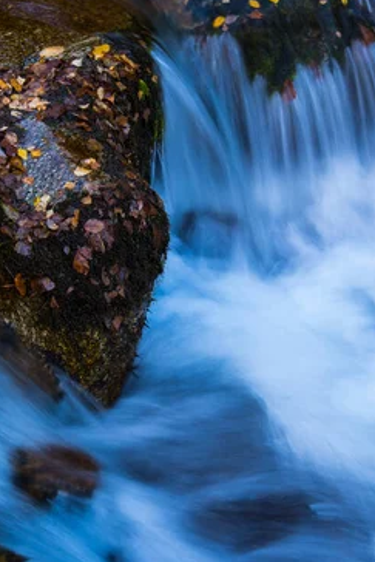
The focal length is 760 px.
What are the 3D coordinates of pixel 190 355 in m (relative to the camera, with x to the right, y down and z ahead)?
(0.02, 0.55, 5.58)

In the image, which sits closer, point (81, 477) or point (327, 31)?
point (81, 477)

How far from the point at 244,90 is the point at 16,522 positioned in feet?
14.7

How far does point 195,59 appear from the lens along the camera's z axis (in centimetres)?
679

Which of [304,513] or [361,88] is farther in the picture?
[361,88]

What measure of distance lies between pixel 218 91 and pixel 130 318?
9.18 ft

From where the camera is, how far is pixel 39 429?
171 inches

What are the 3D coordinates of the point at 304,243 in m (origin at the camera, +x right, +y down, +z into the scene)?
(1.02, -0.33, 6.79)

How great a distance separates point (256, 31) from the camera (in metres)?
6.92

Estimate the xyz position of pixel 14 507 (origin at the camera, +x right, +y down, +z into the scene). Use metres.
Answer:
(-0.87, 1.14, 3.75)

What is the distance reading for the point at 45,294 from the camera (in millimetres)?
4437

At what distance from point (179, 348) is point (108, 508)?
5.22 ft

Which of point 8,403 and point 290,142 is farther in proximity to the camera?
point 290,142

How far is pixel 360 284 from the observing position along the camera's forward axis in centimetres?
647

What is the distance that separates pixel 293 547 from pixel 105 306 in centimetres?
180

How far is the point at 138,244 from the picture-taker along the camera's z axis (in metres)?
4.78

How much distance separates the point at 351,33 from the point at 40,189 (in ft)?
13.2

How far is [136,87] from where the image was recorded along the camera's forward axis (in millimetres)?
5693

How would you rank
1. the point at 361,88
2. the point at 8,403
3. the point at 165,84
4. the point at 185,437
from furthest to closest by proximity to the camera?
the point at 361,88
the point at 165,84
the point at 185,437
the point at 8,403

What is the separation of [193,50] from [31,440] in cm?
398

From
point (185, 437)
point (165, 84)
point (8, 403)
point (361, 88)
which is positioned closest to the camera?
point (8, 403)

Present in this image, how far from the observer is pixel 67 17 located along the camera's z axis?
20.4 ft

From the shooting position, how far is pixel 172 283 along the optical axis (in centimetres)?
601
